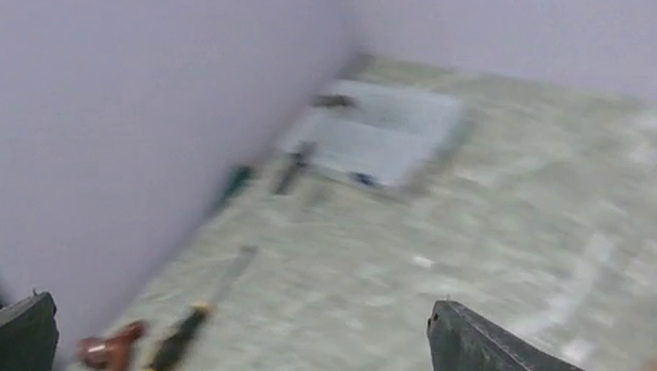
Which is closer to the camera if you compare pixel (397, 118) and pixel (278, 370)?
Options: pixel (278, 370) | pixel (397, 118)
pixel (278, 370)
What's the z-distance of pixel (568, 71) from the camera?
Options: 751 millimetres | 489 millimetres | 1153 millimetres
751 millimetres
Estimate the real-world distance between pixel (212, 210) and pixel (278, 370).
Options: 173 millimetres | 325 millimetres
325 millimetres
